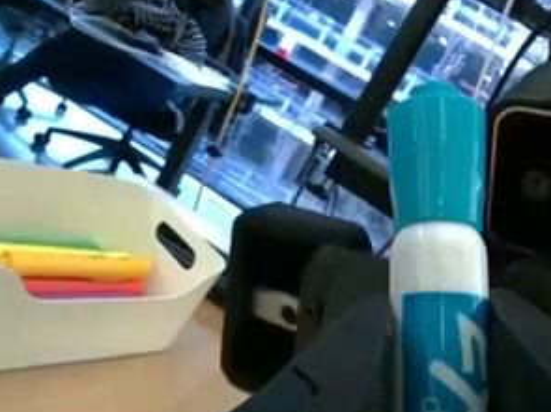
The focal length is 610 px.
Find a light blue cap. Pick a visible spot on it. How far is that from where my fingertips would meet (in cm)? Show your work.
Where the fingertips would meet: at (418, 320), depth ≈ 11.0 cm
Light blue cap: at (437, 118), depth ≈ 10.3 cm
Ahead = object depth − fingertip depth = 10.3 − 11.0 = -0.7 cm
Right of the fingertips ≈ 0.3 cm
Down from the fingertips ≈ -3.5 cm
Total distance = √(ahead² + right² + down²) = √((-0.7)² + 0.3² + (-3.5)²) = 3.6 cm
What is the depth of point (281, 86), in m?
3.15
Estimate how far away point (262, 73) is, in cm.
315.6
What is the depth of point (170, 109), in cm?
213.4
